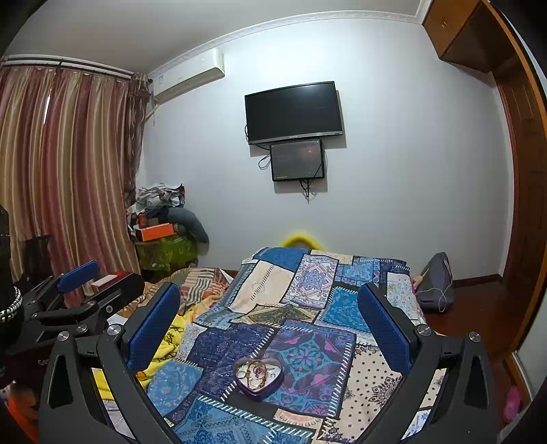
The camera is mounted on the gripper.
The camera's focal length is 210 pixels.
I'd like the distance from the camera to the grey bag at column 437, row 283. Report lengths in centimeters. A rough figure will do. Roughly 111 cm from the viewpoint.
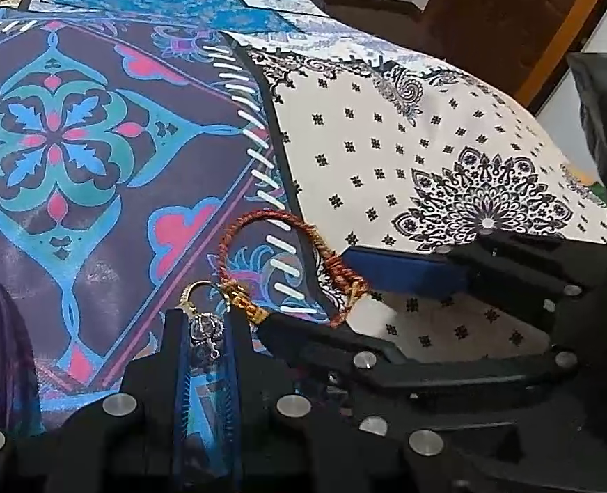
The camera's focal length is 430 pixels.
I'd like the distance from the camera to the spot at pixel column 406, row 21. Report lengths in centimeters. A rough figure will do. Roughly 193 cm from the viewpoint.
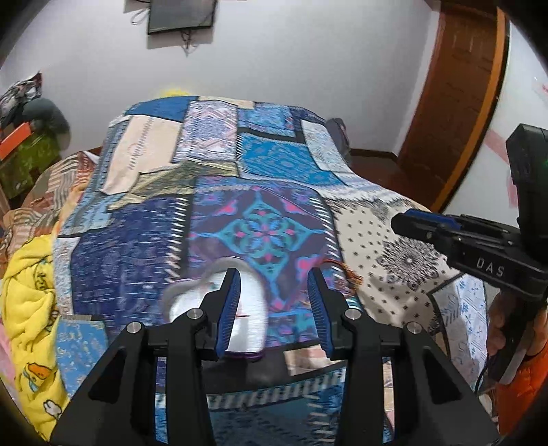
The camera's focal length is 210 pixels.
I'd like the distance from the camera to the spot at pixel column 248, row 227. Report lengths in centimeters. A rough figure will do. Roughly 26 cm from the viewpoint.
